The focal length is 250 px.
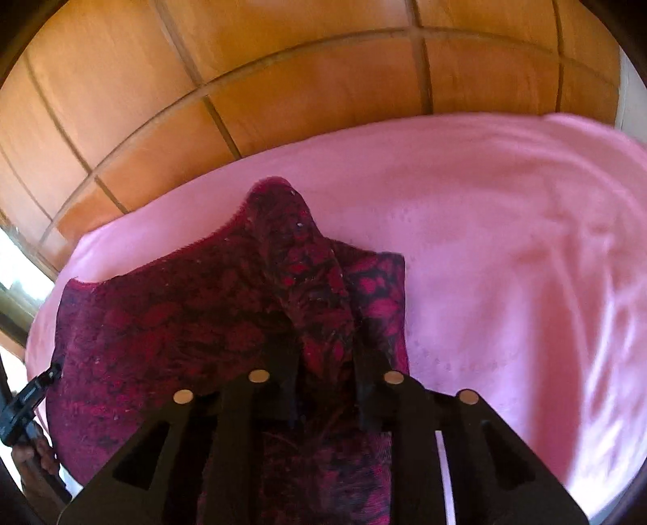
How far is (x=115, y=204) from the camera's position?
0.502m

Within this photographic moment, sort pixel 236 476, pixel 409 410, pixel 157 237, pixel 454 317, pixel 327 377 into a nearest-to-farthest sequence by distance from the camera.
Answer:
1. pixel 236 476
2. pixel 409 410
3. pixel 327 377
4. pixel 454 317
5. pixel 157 237

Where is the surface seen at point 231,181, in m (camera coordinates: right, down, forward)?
(-0.139, -0.140, 0.355)

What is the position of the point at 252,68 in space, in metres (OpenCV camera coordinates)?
(-0.121, -0.359, 0.319)

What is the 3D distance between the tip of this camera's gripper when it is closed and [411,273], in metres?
0.089

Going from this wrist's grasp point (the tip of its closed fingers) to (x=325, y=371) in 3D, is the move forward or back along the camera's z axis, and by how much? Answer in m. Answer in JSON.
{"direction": "back", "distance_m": 0.036}

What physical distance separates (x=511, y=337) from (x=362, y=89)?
0.455m

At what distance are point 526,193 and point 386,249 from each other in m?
0.170

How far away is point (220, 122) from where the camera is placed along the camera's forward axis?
15.72 inches

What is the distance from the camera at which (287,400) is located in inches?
2.73

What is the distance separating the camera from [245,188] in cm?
32.5

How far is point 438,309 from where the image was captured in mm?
155

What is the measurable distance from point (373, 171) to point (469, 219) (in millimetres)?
127

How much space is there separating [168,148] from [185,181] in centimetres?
9.6

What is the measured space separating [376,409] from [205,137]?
0.539 metres

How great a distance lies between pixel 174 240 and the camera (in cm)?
30.6

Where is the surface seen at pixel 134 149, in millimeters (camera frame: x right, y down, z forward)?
(-425, -278, 396)

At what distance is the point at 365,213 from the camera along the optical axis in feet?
0.747

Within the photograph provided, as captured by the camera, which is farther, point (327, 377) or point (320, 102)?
point (320, 102)

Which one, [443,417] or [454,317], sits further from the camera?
[454,317]

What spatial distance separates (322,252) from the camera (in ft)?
0.402

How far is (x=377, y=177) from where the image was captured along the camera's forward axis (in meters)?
0.257

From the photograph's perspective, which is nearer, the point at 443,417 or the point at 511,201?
the point at 443,417

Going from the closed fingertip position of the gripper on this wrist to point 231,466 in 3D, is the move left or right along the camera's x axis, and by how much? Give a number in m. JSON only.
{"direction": "left", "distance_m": 0.022}

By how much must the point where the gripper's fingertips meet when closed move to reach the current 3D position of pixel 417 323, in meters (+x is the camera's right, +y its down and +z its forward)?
(0.063, -0.002, 0.025)

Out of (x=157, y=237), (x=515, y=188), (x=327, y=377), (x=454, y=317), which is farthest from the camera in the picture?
(x=157, y=237)

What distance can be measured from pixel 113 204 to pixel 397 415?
2.587 feet
